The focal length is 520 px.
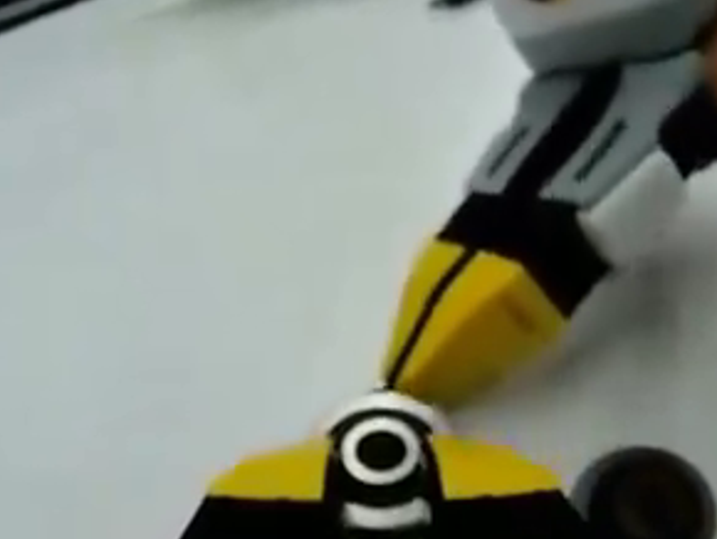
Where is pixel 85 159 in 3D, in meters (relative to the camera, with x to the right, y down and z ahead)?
(-0.183, -0.069, 0.311)

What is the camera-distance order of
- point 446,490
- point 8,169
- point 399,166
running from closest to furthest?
point 446,490 < point 399,166 < point 8,169

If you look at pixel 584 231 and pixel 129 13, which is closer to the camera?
pixel 584 231

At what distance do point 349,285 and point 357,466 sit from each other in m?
0.093

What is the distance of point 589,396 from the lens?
15.7 centimetres

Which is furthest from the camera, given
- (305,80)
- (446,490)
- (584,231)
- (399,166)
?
(305,80)

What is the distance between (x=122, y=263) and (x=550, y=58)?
0.201 m

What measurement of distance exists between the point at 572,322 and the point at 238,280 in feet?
0.434

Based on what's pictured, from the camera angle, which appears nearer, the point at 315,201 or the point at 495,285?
the point at 495,285

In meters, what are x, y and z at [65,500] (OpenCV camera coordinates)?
(-0.090, 0.074, 0.133)

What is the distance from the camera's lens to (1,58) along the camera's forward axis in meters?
0.620

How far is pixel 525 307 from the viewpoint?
137mm

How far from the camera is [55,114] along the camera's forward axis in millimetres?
387

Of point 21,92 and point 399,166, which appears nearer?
point 399,166

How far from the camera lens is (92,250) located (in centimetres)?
23.3

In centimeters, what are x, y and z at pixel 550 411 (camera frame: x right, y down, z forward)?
(6.0, 4.6, 15.4)

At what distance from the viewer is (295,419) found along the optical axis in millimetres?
160

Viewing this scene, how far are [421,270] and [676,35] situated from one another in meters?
0.111

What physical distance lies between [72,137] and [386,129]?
9.28 inches

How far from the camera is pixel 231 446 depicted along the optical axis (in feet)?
0.499

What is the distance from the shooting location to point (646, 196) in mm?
122

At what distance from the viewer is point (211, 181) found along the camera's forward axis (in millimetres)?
276

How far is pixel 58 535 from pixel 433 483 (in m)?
0.113
